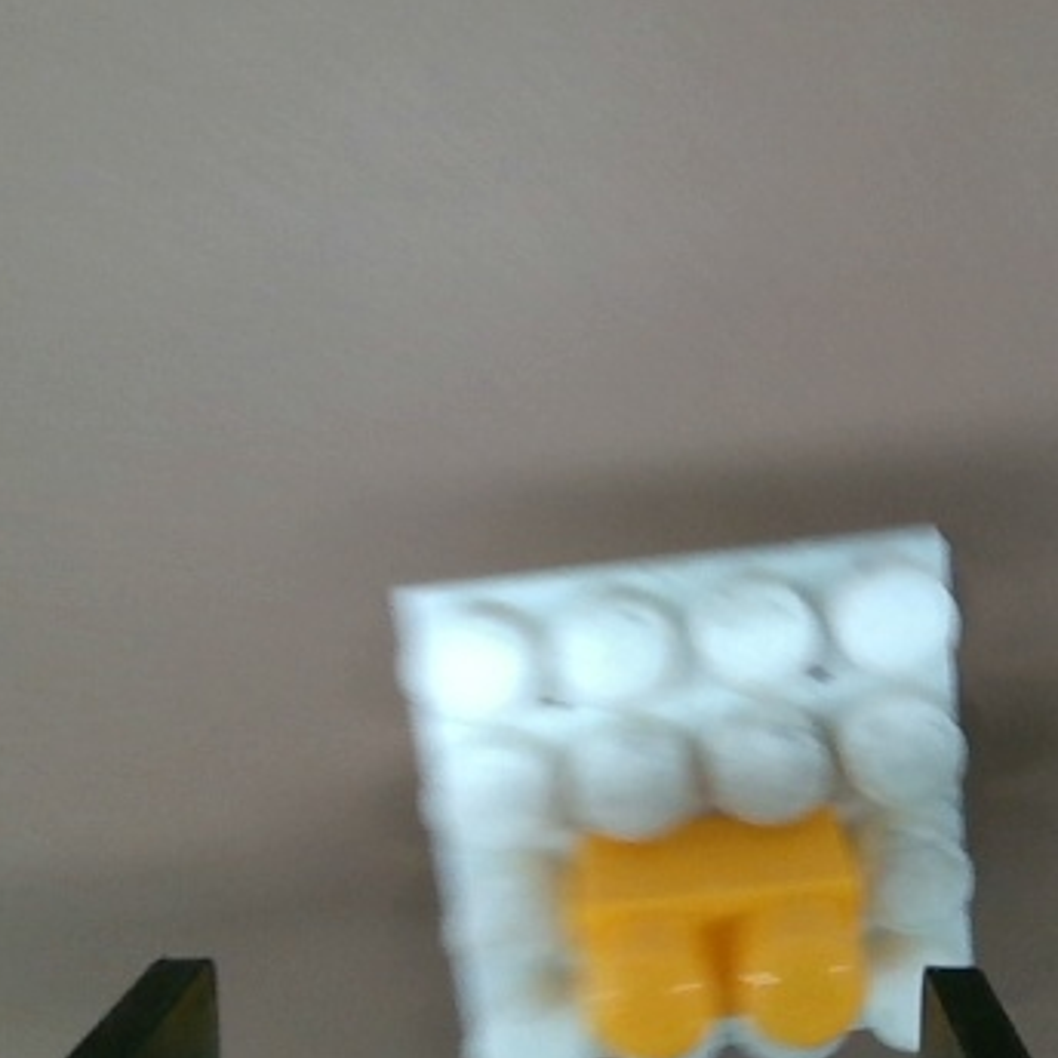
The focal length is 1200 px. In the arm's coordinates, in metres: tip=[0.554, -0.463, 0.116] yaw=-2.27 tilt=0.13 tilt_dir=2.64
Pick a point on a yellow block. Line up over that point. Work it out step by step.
Yellow block: pixel (711, 921)
Going straight down, the gripper lands at: (591, 711)
Offset right in the picture: about 0.026 m
Offset up in the picture: about -0.038 m
Picture right, in the arm's axes = (cos(yaw), sin(yaw)) = (cos(-2.27), sin(-2.27)) = (-0.644, -0.765)
Picture up, in the arm's axes = (-sin(yaw), cos(yaw)) = (0.765, -0.644)
Move = offset right * picture right + offset up * picture up = 0.026 * (-0.644, -0.765) + (-0.038) * (0.765, -0.644) = (-0.046, 0.005) m
Target = tip + move = (0.554, -0.463) + (-0.046, 0.005) = (0.508, -0.458) m
Distance to move = sqrt((-0.046)^2 + 0.005^2) = 0.046 m
Already lined up (within 0.02 m)? 0.046 >= 0.02, so no
